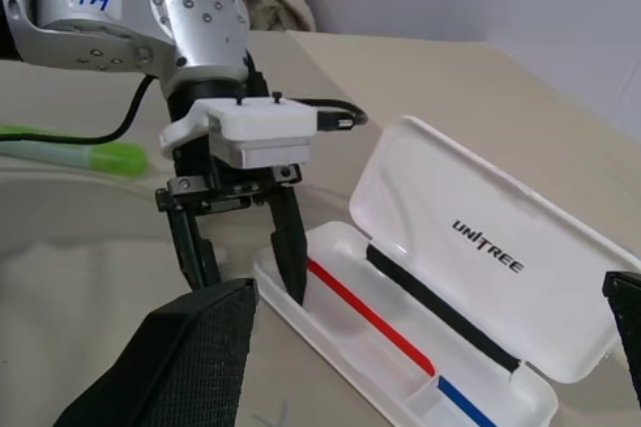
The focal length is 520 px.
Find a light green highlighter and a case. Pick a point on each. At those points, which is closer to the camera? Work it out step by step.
Light green highlighter: at (116, 158), depth ~ 39.2 cm
Case: at (462, 289), depth ~ 34.5 cm
Compare the depths: 34.5 < 39.2
Closer: case
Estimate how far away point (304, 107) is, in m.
0.248
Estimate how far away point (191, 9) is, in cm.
27.2
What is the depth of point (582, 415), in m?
0.314
